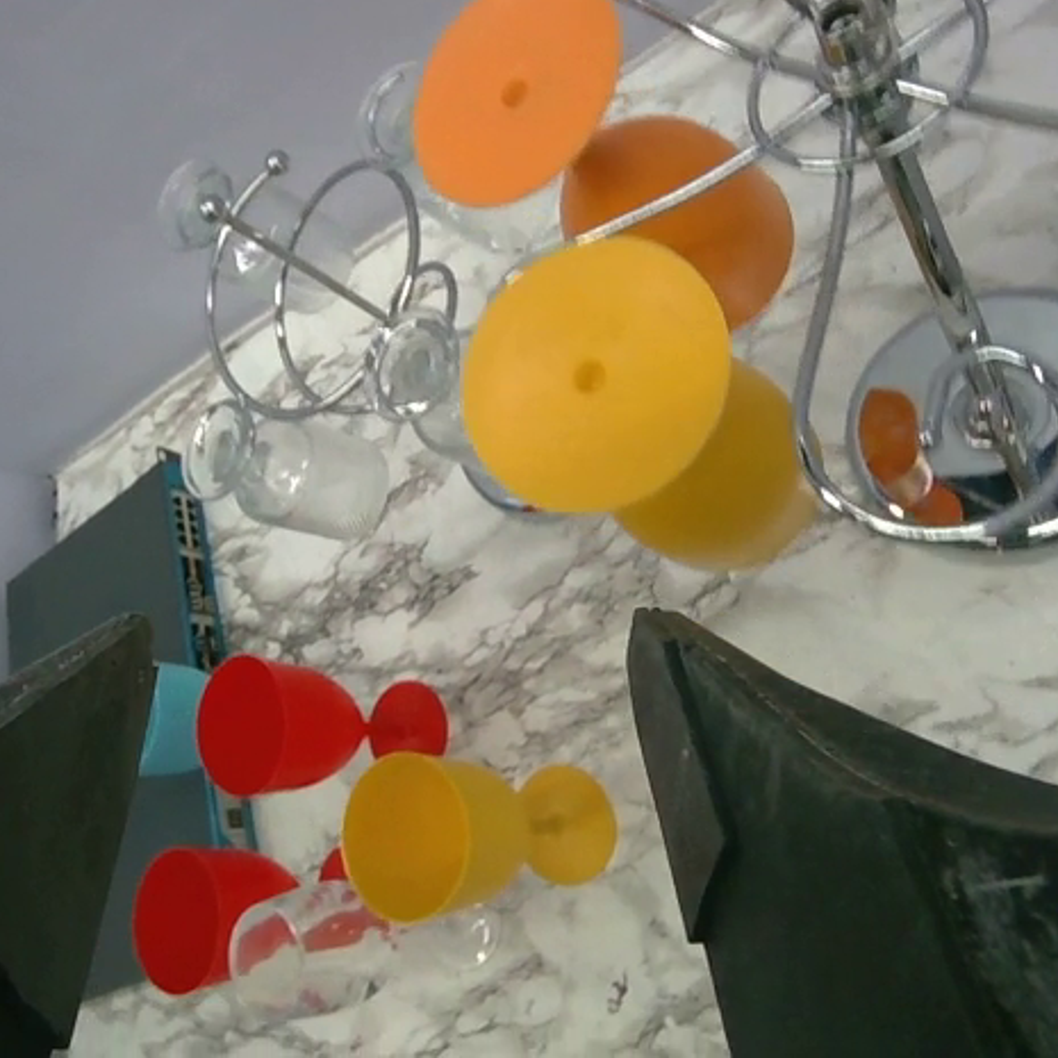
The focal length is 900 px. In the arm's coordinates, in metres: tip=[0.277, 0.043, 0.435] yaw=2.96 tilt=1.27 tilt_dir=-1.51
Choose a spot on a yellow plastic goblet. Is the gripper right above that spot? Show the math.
Yellow plastic goblet: pixel (440, 831)
Going straight down, the gripper lands at: (906, 748)
Error right in the image ≈ -0.215 m
Error up in the image ≈ -0.040 m
Image right, in the arm's axes = (cos(yaw), sin(yaw)) = (cos(2.96), sin(2.96)) = (-0.984, 0.181)
Image up, in the arm's axes = (-sin(yaw), cos(yaw)) = (-0.181, -0.984)
Move = error right * image right + error up * image up = -0.215 * (-0.984, 0.181) + (-0.040) * (-0.181, -0.984) = (0.219, 0.000) m
Target = tip + move = (0.277, 0.043) + (0.219, 0.000) = (0.496, 0.043) m
Distance to move = sqrt(0.219^2 + 0.000^2) = 0.219 m
Lined up (within 0.02 m)? 0.219 >= 0.02, so no
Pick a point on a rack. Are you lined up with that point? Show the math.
Rack: pixel (1027, 381)
Going straight down, the gripper lands at: (906, 748)
Error right in the image ≈ 0.089 m
Error up in the image ≈ 0.177 m
Image right, in the arm's axes = (cos(yaw), sin(yaw)) = (cos(2.96), sin(2.96)) = (-0.984, 0.181)
Image up, in the arm's axes = (-sin(yaw), cos(yaw)) = (-0.181, -0.984)
Move = error right * image right + error up * image up = 0.089 * (-0.984, 0.181) + 0.177 * (-0.181, -0.984) = (-0.120, -0.158) m
Target = tip + move = (0.277, 0.043) + (-0.120, -0.158) = (0.157, -0.115) m
Distance to move = sqrt((-0.120)^2 + (-0.158)^2) = 0.198 m
Lined up (within 0.02 m)? 0.198 >= 0.02, so no
